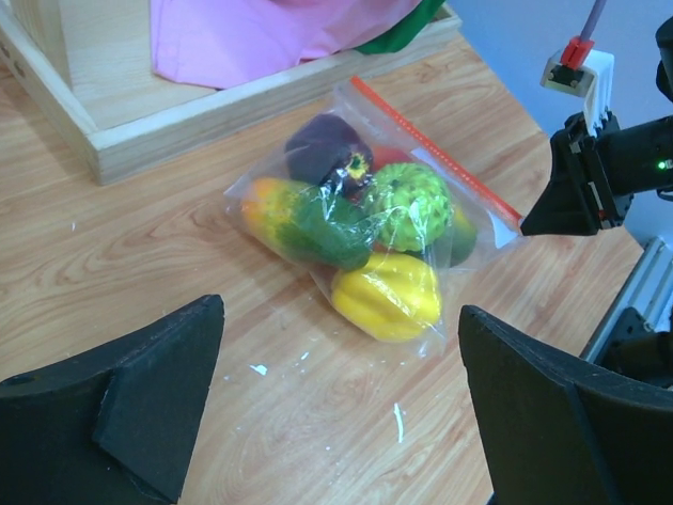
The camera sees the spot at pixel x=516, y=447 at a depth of 9.8 cm.
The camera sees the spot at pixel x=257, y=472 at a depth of 31.7 cm.
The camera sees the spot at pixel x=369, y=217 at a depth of 33.0 cm.
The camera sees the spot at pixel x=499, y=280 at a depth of 50.9 cm.
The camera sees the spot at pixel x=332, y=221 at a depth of 32.5 cm.
